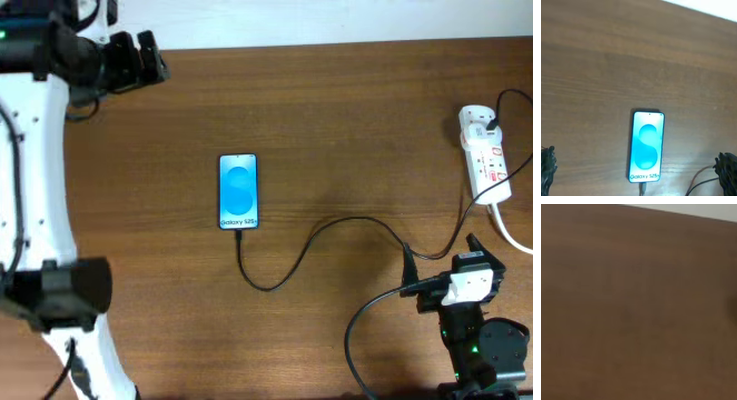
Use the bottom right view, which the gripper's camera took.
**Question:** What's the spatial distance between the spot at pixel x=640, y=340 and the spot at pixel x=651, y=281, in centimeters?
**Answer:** approx. 9.9 centimeters

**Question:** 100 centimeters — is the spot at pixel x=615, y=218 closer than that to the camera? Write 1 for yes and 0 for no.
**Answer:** 1

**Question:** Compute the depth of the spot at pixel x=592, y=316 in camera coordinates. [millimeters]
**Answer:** approx. 389 millimeters

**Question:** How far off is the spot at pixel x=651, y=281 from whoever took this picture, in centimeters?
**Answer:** approx. 45.3 centimeters

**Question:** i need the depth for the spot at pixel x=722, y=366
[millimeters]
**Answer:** approx. 363 millimeters

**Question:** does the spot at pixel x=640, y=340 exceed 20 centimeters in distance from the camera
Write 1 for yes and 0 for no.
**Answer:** 1

